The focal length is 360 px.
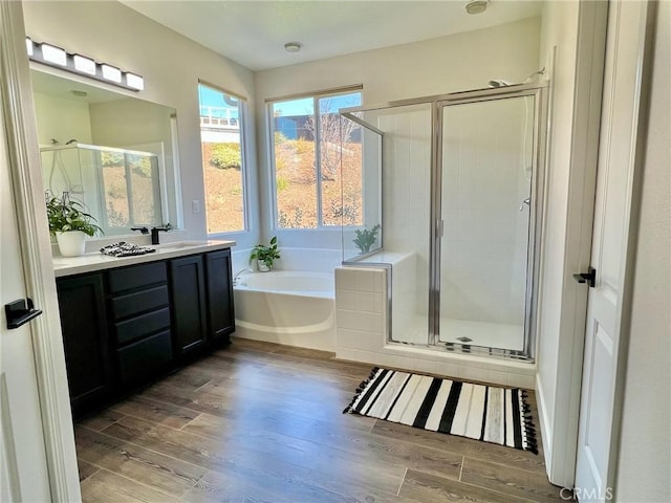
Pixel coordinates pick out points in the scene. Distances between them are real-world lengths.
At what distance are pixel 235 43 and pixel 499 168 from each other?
268cm

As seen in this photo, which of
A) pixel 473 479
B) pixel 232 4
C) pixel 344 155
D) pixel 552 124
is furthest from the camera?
pixel 344 155

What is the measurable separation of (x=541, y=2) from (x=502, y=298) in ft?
7.74

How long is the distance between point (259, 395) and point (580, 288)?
189 centimetres

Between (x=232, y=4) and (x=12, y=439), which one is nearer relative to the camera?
(x=12, y=439)

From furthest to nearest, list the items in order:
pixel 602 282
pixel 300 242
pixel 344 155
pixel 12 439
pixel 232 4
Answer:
pixel 300 242
pixel 344 155
pixel 232 4
pixel 602 282
pixel 12 439

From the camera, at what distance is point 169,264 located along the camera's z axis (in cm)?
253

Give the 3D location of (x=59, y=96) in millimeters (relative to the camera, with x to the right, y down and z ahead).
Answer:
(-1833, -1026, 2371)

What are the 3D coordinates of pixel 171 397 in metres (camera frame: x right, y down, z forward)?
(-1.07, 0.95, 2.32)

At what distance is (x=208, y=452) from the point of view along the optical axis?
179 cm

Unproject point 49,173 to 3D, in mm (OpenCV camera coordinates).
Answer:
(-1842, -504, 2305)

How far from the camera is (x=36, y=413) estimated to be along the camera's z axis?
1.05 m

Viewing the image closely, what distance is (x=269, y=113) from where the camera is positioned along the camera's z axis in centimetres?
418

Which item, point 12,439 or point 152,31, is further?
point 152,31

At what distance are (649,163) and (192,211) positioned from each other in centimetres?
332

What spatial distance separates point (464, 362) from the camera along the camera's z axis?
8.20ft

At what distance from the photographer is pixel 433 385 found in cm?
241

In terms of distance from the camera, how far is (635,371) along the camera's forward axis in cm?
83

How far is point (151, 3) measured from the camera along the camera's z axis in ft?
8.71

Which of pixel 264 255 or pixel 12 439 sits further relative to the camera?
pixel 264 255

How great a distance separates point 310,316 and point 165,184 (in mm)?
1728

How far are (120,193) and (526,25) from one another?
3.59 m

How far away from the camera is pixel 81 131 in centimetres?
250
